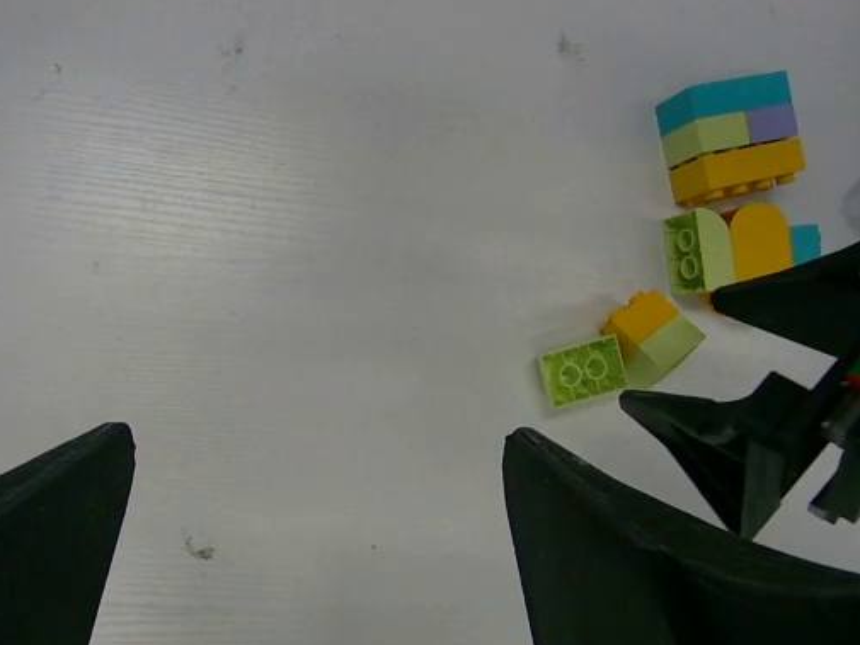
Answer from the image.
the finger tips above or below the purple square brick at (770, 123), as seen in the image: below
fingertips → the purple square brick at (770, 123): 36.9 cm
